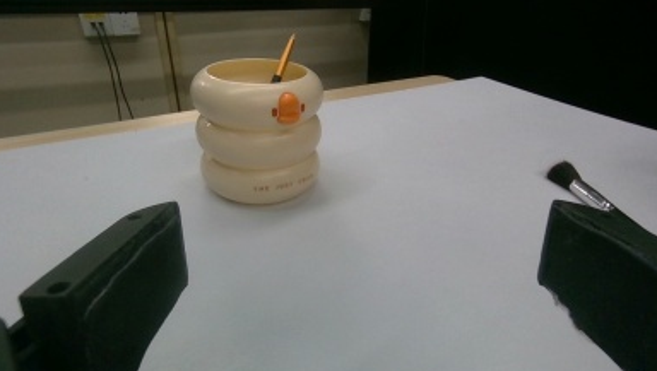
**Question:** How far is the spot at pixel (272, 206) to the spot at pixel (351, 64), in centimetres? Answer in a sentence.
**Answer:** I get 177.0 centimeters.

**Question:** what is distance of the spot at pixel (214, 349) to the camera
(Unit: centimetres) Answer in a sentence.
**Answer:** The spot at pixel (214, 349) sits about 19.2 centimeters away.

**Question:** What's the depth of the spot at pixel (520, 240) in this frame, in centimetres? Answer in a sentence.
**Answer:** Its depth is about 28.5 centimeters.

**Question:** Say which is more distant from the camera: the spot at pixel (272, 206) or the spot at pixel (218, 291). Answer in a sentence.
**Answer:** The farther one is the spot at pixel (272, 206).

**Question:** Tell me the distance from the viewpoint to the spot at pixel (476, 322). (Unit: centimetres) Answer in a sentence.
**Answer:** That's 21.5 centimeters.

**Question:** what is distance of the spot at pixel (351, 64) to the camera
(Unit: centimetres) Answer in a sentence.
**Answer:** It's roughly 194.4 centimeters from the lens.

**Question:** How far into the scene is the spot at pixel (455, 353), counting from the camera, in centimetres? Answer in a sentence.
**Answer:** The depth is 19.7 centimeters.

